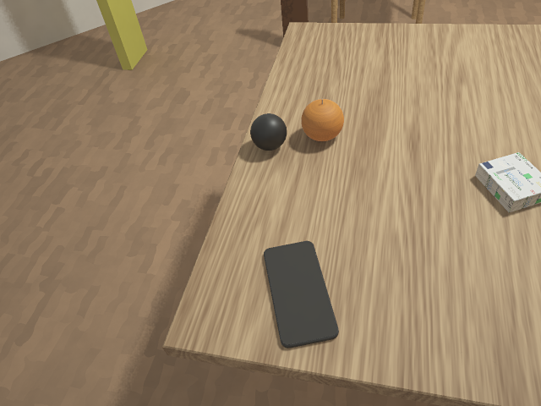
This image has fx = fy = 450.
Q: In this picture, how far from the camera is the phone @ column 299, row 295?
A: 23.8 inches
Q: What's the front-to-back distance from point column 297, row 339 to the box @ column 511, row 181, relative to the camera?
A: 4.6 inches
Q: What distance separates the phone @ column 299, row 295 from point column 297, row 339?
A: 2.5 inches
Q: Can you tell me which is farther away, the ball @ column 268, row 132 or point column 271, row 281?
A: the ball @ column 268, row 132
Q: Guess how far point column 269, row 145 is from the lens.
A: 31.0 inches
Q: Which lies at a shorter distance from the camera: point column 269, row 257 or point column 398, row 123?
A: point column 269, row 257
Q: Distance from camera to point column 516, row 209: does it exceed 50 inches? Answer yes or no.
A: no
Q: At what distance from the camera does point column 319, row 124 appear?
A: 30.6 inches
